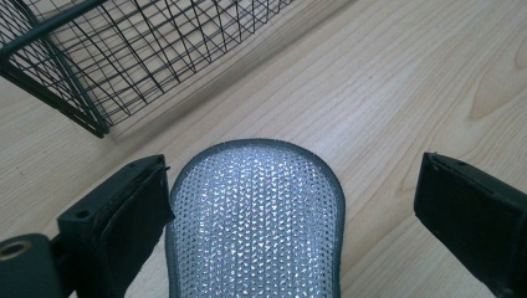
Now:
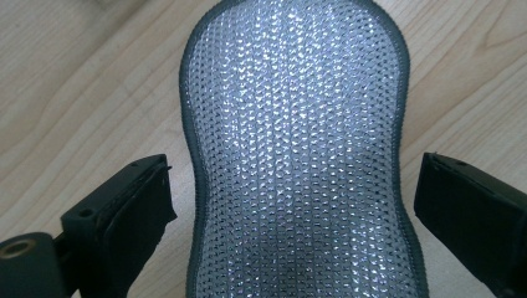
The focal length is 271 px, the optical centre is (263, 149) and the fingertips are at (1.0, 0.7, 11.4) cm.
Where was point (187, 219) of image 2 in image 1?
out of view
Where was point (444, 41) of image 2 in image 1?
[372, 184]
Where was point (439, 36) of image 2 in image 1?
[368, 180]
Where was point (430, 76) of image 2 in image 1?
[364, 211]
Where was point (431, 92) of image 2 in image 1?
[365, 224]
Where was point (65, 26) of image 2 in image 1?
[83, 154]
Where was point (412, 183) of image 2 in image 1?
out of view
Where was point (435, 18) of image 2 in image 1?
[364, 166]
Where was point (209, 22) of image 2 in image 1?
[195, 165]
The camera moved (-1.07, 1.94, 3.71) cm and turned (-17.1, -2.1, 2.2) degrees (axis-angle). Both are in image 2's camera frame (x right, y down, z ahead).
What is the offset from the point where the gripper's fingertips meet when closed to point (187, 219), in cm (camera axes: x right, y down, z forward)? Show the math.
Match in image 1: out of view, so can't triangulate
Estimated depth ≈ 13.0 cm
Right of the camera = (x − centre x) × depth / focal length = (187 − 263) × 13.0 / 271 = -3.6 cm
Down from the camera = (y − centre y) × depth / focal length = (219 − 149) × 13.0 / 271 = 3.4 cm
Offset = (right, down, depth) − fingertips = (-3.6, 3.4, 13.0) − (1.0, 0.7, 11.4) = (-4.6, 2.7, 1.6) cm
Between the fingers? no
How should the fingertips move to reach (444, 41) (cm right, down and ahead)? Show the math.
Match in image 1: (372, 184)
Lens distortion: small
Corrected for the turn = (372, 184) rotated by (17.1, 2.1, -2.2) degrees = (384, 98)
Parallax in x = 384 − 444 = -60 px
Pixels from centre = 384 − 263 = 121 px
Depth = (focal length × move right − pixels from centre × move ahead) / parallax = (271 × (-1.07) − 121 × 3.71) / (-60) = (-289.97 − 448.91) / (-60) = -738.88 / (-60) = 12.3 cm
Right of the camera = (x − centre x) × depth / focal length = (444 − 263) × 12.3 / 271 = 8.2 cm
Down from the camera = (y − centre y) × depth / focal length = (41 − 149) × 12.3 / 271 = -4.9 cm
Offset = (right, down, depth) − fingertips = (8.2, -4.9, 12.3) − (1.0, 0.7, 11.4) = (7.2, -5.6, 0.9) cm
Between the fingers? no
